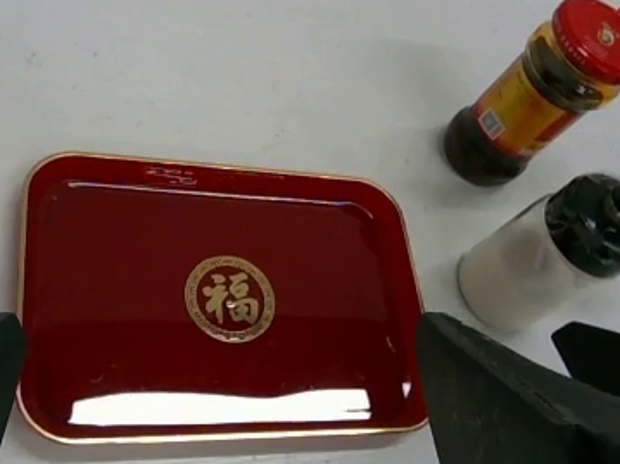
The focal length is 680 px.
Input: So how long's the red tray at (206, 300)?
1) 0.443 m
2) 1.532 m
3) 0.238 m
4) 0.823 m
Output: 3
Input: For a two-finger grasp, how wide is the red tray at (206, 300)?
1) 0.272 m
2) 0.452 m
3) 0.164 m
4) 0.752 m
Output: 3
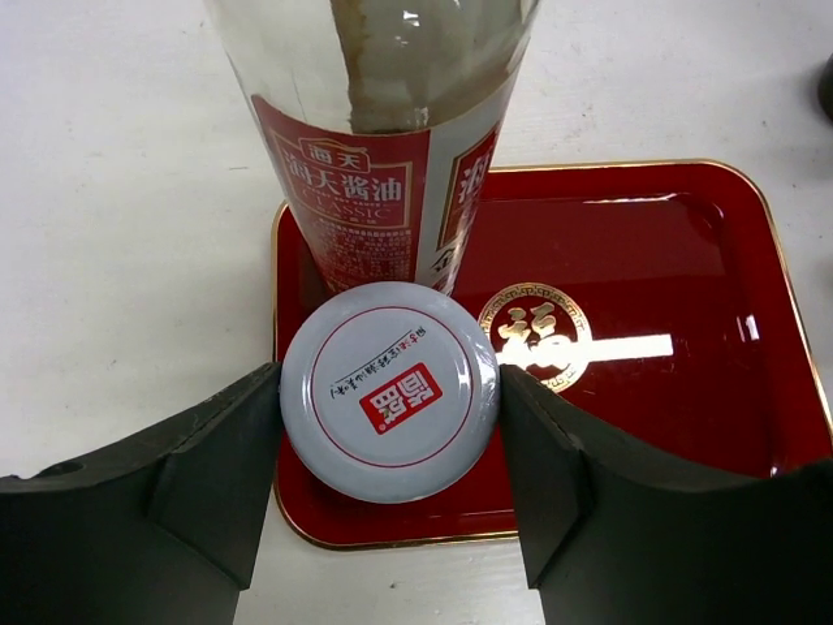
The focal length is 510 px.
Input: For a two-finger grasp, how wide is the white-lidded jar at (388, 376)?
1) 0.059 m
2) 0.115 m
3) 0.227 m
Output: 1
